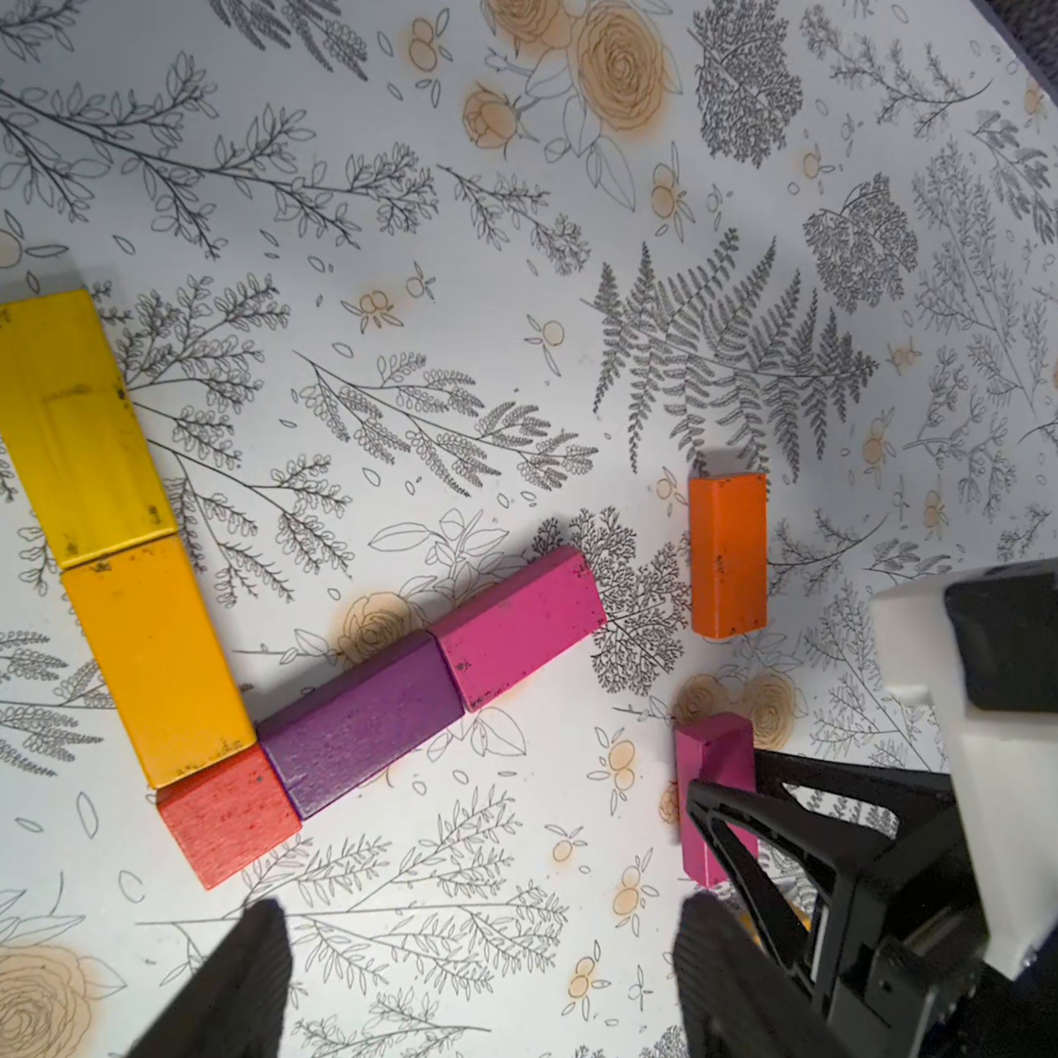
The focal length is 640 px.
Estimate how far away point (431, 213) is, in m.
0.203
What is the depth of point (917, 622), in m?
0.164
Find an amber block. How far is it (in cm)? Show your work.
Location: (156, 661)
Endpoints: (118, 553), (205, 769)
Size in pixels = √((205 − 118)² + (769 − 553)²) = 233 px
True size ≈ 6.0 cm
Distance from the camera = focal length × true size ÷ size in pixels = 640 × 6.0 ÷ 233 = 16.5 cm
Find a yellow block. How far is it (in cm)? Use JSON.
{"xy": [64, 420], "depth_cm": 15.6}
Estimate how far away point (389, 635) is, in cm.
21.3
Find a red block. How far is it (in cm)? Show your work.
Location: (228, 814)
Endpoints: (203, 769), (257, 859)
Size in pixels = √((257 − 203)² + (859 − 769)²) = 105 px
True size ≈ 3.0 cm
Distance from the camera = focal length × true size ÷ size in pixels = 640 × 3.0 ÷ 105 = 18.3 cm
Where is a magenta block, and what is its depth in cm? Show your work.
Location: (516, 627)
Endpoints: (450, 669), (592, 575)
Size in pixels = √((592 − 450)² + (669 − 575)²) = 170 px
True size ≈ 6.0 cm
Distance from the camera = focal length × true size ÷ size in pixels = 640 × 6.0 ÷ 170 = 22.6 cm
